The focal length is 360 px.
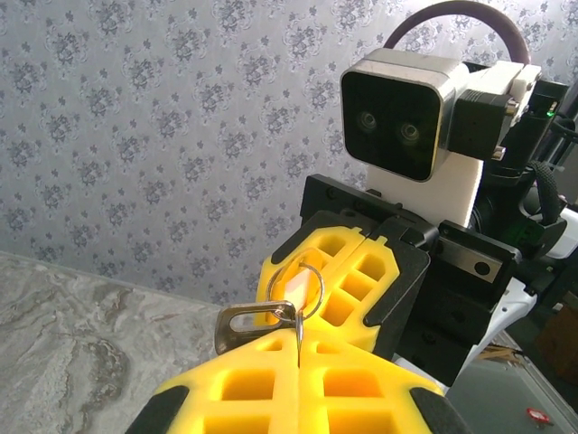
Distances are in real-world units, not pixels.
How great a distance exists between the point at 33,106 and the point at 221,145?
0.31 meters

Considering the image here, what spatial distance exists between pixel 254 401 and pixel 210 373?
1.3 centimetres

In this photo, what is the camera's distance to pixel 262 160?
2.095 feet

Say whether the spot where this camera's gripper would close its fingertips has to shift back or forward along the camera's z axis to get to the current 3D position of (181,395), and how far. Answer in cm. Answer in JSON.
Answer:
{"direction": "back", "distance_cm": 3.1}

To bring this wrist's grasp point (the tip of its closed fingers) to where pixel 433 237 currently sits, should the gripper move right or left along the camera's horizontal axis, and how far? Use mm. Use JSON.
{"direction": "right", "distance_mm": 57}

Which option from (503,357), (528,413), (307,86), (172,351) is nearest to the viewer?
(172,351)

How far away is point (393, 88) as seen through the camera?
0.412 feet

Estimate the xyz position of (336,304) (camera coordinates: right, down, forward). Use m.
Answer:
(0.015, 0.030, 0.125)

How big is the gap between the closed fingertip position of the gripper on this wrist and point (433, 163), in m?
0.09

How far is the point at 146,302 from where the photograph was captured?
619 mm

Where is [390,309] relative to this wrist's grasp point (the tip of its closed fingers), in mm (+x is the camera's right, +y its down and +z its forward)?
(32, -4, 27)

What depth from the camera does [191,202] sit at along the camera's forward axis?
662mm

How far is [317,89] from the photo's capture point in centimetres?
59.5

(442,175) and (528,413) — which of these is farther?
(528,413)

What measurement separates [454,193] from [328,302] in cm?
7.6

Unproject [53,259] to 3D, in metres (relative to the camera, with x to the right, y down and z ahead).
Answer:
(-0.473, 0.084, 0.692)

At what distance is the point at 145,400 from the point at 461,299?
0.46 metres

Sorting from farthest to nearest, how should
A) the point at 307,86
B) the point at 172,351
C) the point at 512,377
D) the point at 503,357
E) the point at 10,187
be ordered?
the point at 503,357 > the point at 512,377 > the point at 10,187 > the point at 307,86 > the point at 172,351

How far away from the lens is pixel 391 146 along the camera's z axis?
0.14m

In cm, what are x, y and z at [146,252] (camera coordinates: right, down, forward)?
(-29.0, 6.9, 69.8)

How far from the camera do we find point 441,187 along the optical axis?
15.6 cm

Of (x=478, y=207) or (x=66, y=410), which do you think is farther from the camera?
(x=66, y=410)

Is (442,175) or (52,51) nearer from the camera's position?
(442,175)

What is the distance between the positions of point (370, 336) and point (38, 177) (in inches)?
28.03

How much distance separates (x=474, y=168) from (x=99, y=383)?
20.19 inches

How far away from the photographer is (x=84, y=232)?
0.67m

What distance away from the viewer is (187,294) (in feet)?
2.43
